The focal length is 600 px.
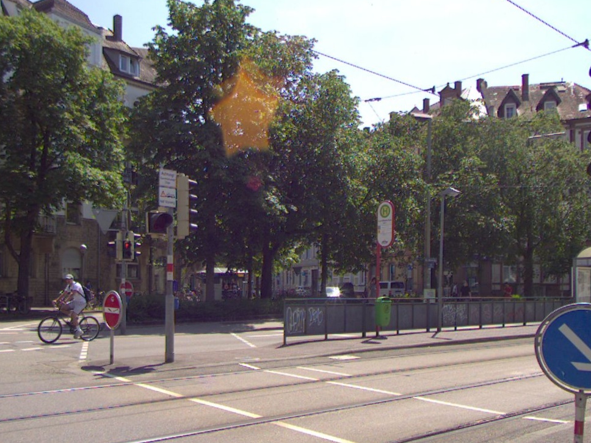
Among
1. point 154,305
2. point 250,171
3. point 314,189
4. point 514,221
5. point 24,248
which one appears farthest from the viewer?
point 514,221

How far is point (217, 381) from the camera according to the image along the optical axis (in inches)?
335

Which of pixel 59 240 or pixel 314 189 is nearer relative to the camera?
pixel 314 189

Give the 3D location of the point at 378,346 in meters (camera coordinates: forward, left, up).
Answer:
(13.41, -1.82, -2.66)

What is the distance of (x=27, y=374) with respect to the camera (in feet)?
28.2

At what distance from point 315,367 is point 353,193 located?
17396mm

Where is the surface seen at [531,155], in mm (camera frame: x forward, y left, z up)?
(43988, -16059, 4248)

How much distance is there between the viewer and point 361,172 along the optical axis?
29952 millimetres

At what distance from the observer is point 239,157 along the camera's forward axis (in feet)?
77.6

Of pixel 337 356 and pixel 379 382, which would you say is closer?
pixel 379 382

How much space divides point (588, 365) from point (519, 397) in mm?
3409

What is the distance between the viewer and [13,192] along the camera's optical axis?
3007 cm

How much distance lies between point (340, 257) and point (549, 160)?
43.5 feet

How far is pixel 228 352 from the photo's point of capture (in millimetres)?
11231

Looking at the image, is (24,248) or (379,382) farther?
(24,248)

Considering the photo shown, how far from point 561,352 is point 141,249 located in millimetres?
40699

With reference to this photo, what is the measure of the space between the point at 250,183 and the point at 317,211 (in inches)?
284

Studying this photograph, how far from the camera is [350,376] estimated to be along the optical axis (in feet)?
30.4

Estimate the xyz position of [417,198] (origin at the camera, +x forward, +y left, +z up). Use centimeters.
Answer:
(3550, -683, 119)

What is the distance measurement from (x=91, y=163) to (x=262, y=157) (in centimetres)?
957

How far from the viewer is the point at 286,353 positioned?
11.7 m

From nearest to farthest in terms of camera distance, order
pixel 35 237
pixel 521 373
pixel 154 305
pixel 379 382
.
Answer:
1. pixel 379 382
2. pixel 521 373
3. pixel 154 305
4. pixel 35 237

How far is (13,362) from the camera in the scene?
32.9ft
